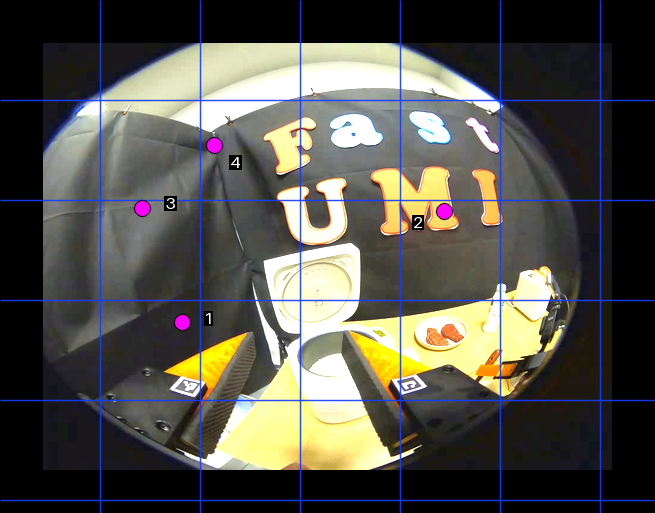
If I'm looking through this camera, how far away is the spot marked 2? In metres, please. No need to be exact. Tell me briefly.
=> The camera is 0.67 metres from the spot marked 2.
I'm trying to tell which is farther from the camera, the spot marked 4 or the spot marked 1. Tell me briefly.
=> The spot marked 4 is the more distant one.
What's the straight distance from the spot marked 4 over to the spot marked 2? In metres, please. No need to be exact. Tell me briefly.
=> The distance is about 1.32 metres.
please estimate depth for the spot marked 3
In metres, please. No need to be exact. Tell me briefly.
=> 0.40 metres or so.
